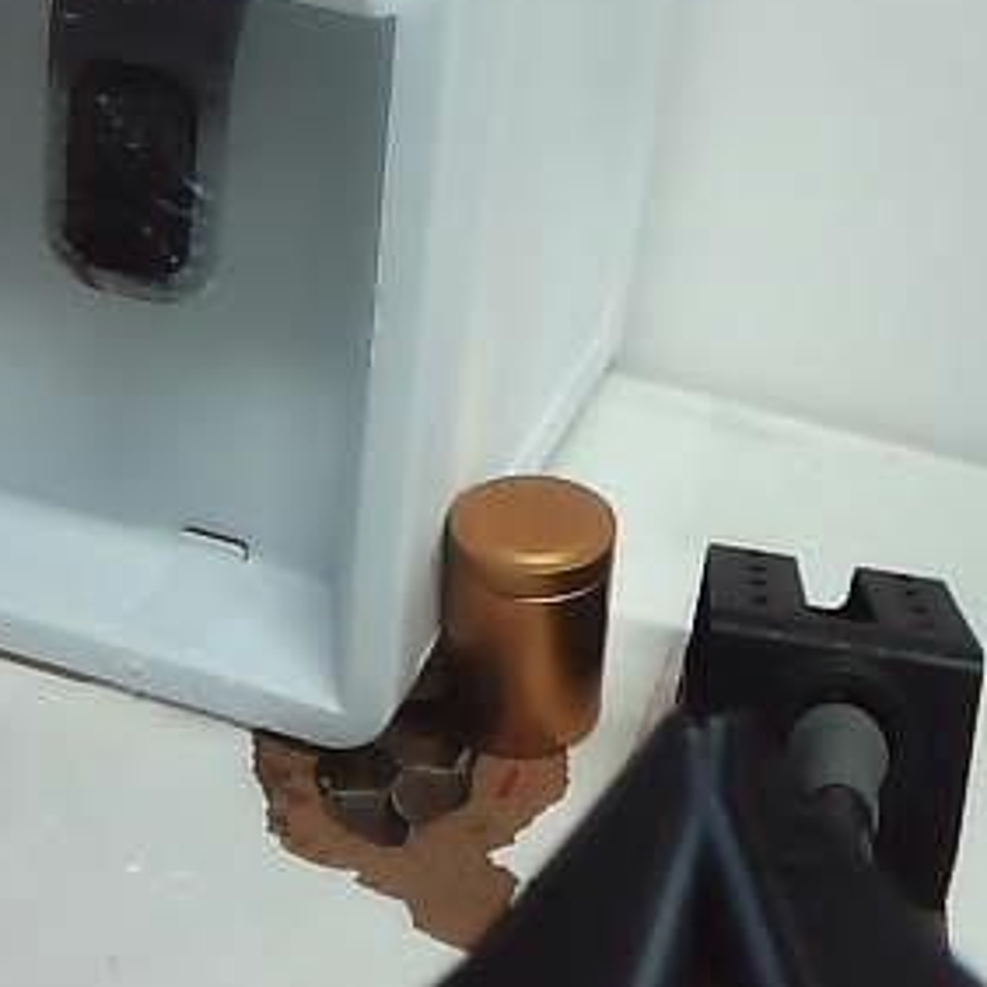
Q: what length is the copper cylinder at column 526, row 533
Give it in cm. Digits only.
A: 7.7
